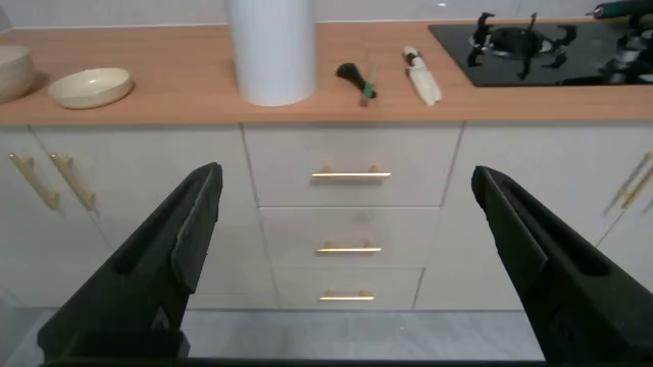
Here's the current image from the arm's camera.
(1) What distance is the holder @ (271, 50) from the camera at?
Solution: approximately 497 mm
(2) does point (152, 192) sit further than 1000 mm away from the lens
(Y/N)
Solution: N
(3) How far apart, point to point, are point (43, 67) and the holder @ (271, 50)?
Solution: approximately 592 mm
